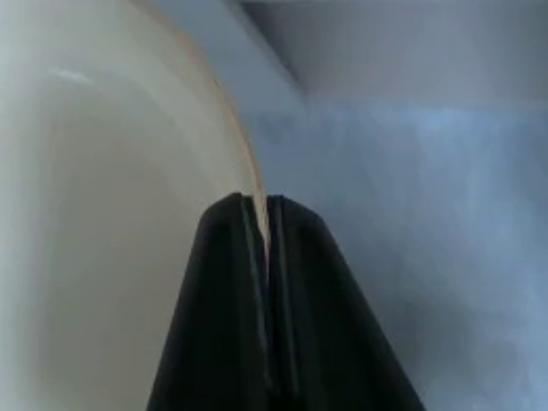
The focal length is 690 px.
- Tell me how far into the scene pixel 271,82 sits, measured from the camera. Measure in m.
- ~0.794 meters
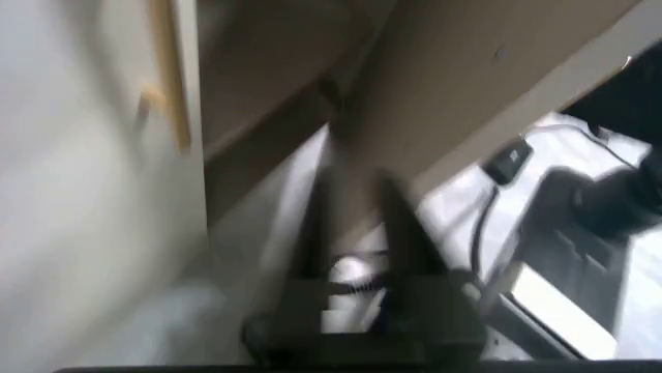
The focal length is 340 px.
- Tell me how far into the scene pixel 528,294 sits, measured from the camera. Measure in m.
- ~0.401 meters
